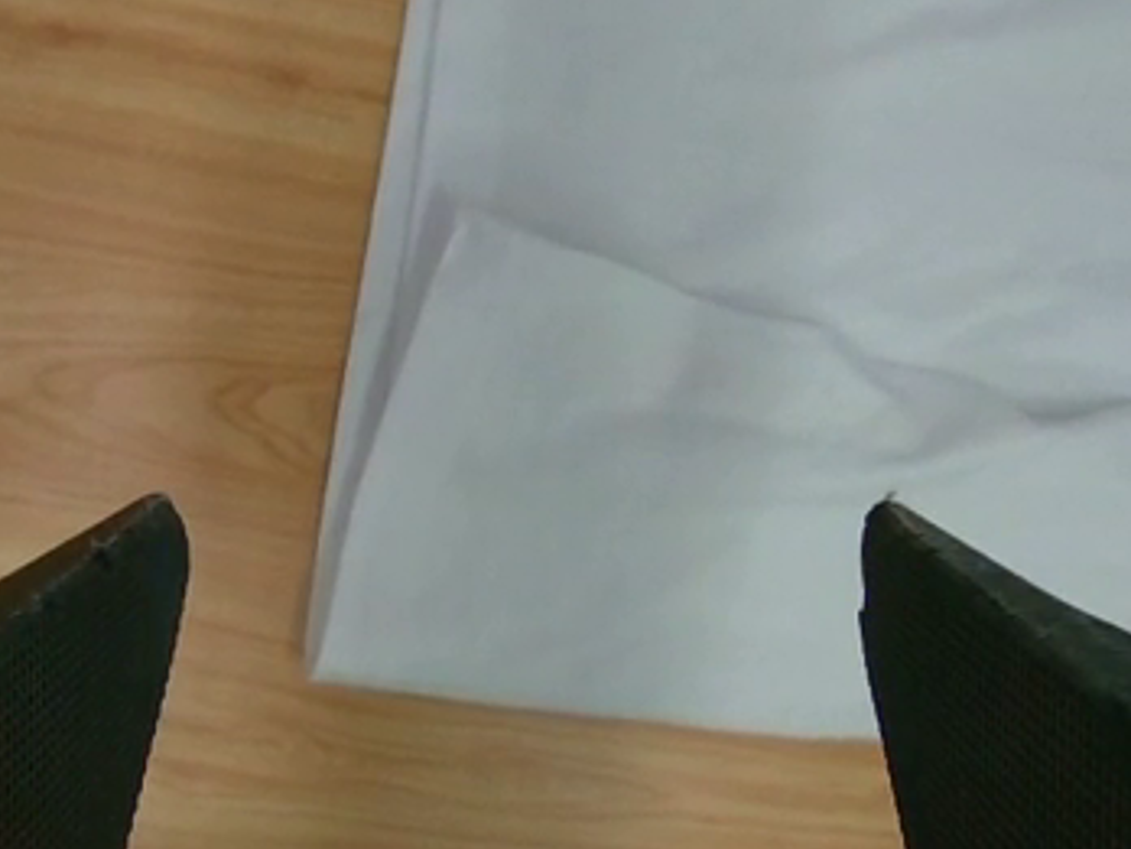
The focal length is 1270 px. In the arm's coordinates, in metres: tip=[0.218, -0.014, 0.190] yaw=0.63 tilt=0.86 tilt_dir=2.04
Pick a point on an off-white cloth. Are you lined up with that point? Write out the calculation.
Off-white cloth: at (973, 69)
Spot straight below the gripper: (399, 434)
Offset right in the picture ~ 0.159 m
Offset up in the picture ~ 0.101 m
Picture right, in the arm's axes = (cos(yaw), sin(yaw)) = (cos(0.63), sin(0.63)) = (0.808, 0.589)
Picture up, in the arm's axes = (-sin(yaw), cos(yaw)) = (-0.589, 0.808)
Move = offset right * picture right + offset up * picture up = 0.159 * (0.808, 0.589) + 0.101 * (-0.589, 0.808) = (0.069, 0.175) m
Target = tip + move = (0.218, -0.014) + (0.069, 0.175) = (0.287, 0.161) m
Length of the move = sqrt(0.069**2 + 0.175**2) = 0.188 m
Lined up (within 0.02 m)? 0.188 >= 0.02, so no
